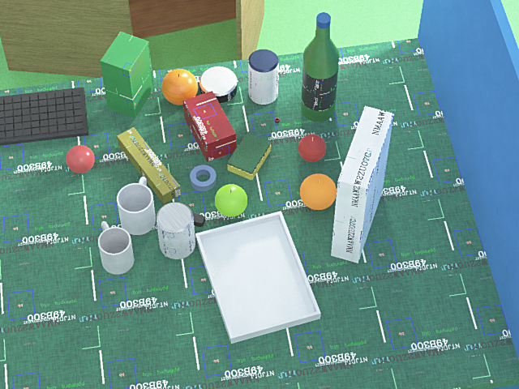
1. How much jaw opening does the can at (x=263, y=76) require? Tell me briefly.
Maybe 6 centimeters.
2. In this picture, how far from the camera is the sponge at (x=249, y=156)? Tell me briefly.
Looks like 269 centimeters.
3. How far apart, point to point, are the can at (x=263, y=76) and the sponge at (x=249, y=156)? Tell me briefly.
I get 18 centimeters.
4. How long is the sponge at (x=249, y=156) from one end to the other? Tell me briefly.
I make the sponge at (x=249, y=156) about 10 centimeters.
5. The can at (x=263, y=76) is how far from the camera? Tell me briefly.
I'd estimate 272 centimeters.
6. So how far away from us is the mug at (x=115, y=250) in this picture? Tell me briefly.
Estimated at 259 centimeters.
